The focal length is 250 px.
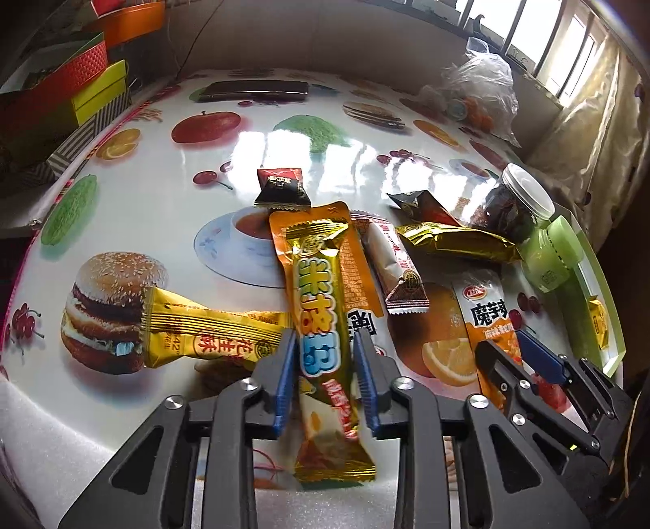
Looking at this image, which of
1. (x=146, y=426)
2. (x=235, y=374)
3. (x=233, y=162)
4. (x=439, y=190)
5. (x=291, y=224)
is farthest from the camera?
(x=439, y=190)

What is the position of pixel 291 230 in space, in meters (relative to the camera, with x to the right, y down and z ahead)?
(-0.018, -0.024, 0.142)

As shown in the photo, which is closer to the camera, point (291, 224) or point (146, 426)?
point (146, 426)

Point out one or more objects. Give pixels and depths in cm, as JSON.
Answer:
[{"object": "long gold snack bar", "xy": [321, 309], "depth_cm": 11.0}, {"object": "orange pouch", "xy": [353, 261], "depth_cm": 15.2}, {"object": "yellow bar", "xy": [207, 336], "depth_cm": 9.8}]

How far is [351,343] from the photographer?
0.110 m

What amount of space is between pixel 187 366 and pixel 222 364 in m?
0.021

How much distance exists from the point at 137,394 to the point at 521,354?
25.0 centimetres

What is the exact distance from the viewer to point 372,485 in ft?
0.306

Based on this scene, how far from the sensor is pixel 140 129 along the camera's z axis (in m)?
0.215

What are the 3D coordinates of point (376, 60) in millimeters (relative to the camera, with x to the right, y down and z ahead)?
(119, -472, 397)

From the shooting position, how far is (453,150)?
0.294m

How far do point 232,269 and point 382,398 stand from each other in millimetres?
112

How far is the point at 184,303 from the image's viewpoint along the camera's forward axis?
9.9cm

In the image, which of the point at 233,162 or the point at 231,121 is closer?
the point at 233,162

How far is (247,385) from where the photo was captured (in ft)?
0.252

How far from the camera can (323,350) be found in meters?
0.101

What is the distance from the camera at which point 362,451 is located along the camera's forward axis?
8.4cm
